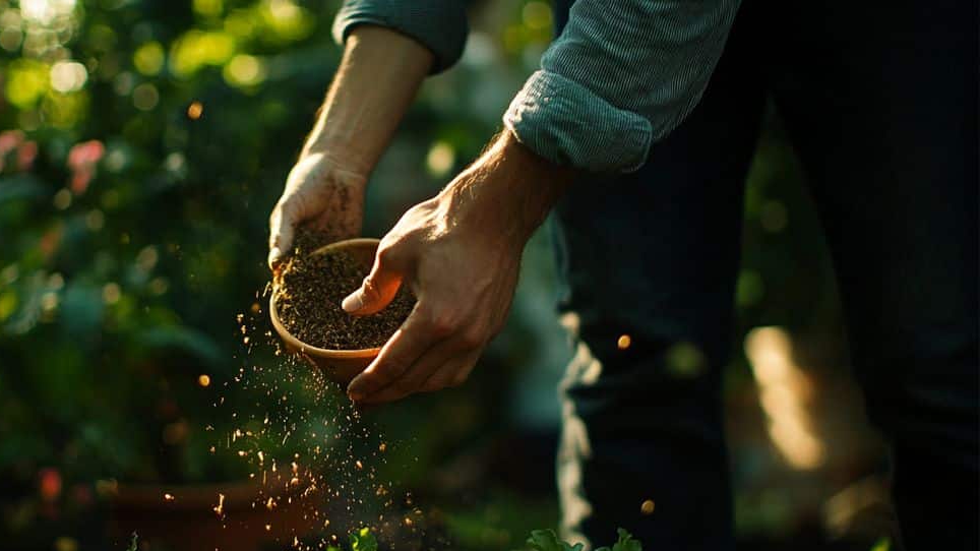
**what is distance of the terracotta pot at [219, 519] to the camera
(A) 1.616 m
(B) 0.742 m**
(A)

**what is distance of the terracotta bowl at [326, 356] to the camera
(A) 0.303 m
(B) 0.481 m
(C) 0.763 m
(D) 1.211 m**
(D)

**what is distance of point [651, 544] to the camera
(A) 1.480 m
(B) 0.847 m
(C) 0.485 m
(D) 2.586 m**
(A)

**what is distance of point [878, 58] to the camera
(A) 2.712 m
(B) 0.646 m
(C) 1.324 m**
(C)

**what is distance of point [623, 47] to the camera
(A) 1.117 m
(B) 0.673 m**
(A)

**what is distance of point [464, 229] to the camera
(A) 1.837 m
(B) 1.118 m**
(B)

